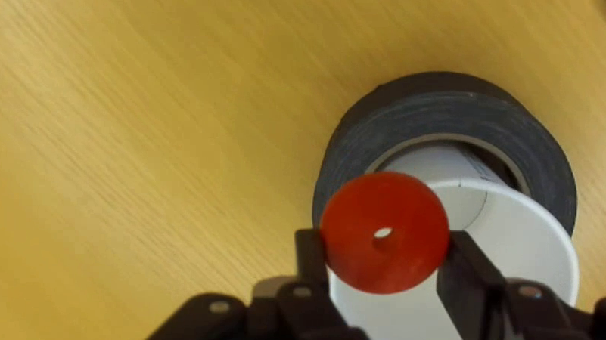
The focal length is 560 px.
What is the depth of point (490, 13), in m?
0.27
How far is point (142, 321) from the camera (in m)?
0.38
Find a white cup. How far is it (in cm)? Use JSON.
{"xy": [520, 237], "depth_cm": 24.0}
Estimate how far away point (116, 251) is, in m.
0.36
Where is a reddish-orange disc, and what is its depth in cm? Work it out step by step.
Pixel: (383, 218)
Endpoints: (325, 246), (446, 218)
Size in pixels = sqrt((446 - 325)**2 + (246 - 218)**2) = 124 px
Actual size ~ 3.4 cm
Depth = focal length * actual size / size in pixels = 560 * 3.4 / 124 = 15.4 cm
